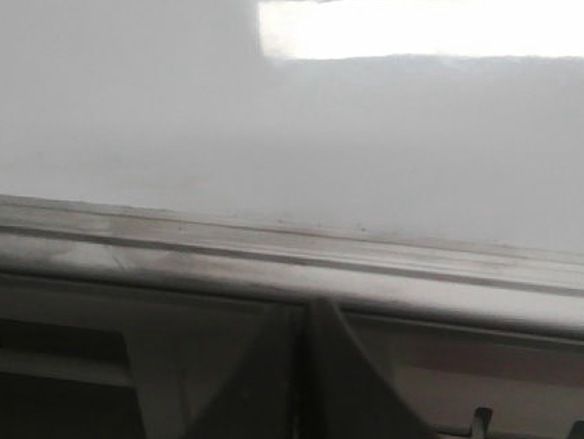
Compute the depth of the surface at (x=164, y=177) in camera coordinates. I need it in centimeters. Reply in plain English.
It's about 18.7 cm away.
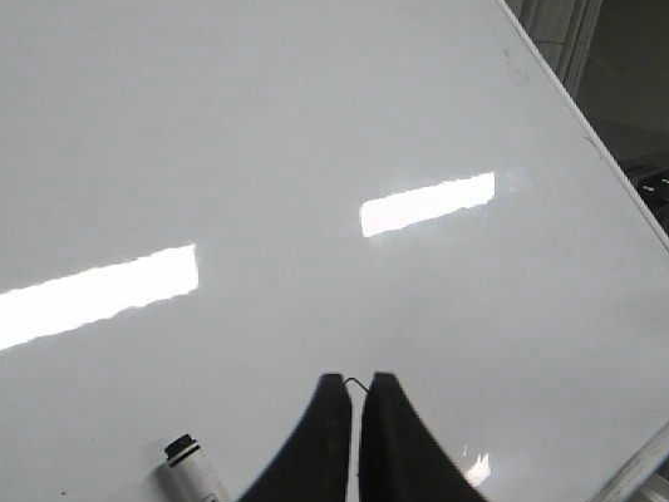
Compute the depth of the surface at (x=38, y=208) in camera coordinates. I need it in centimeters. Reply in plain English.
It's about 33.3 cm away.
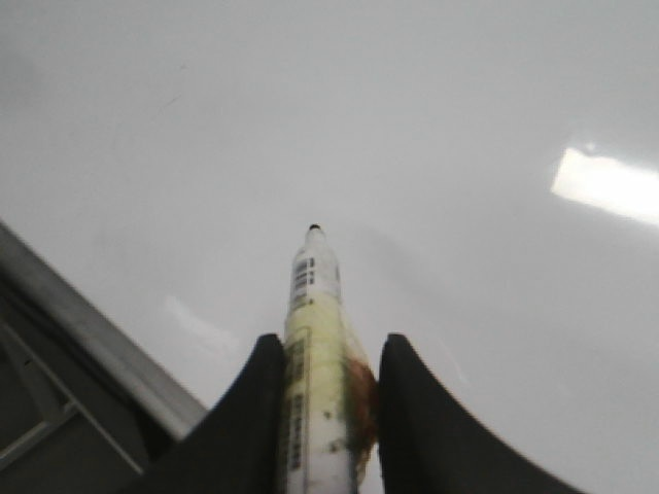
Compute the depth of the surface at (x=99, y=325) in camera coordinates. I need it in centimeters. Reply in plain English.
It's about 28.5 cm away.
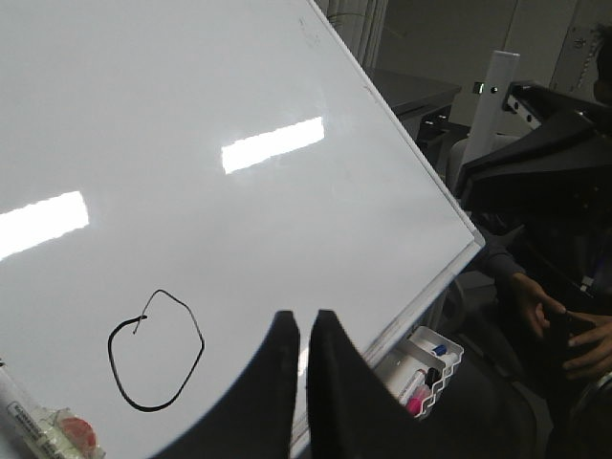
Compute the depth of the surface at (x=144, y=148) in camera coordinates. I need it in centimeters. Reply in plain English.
It's about 42.5 cm away.
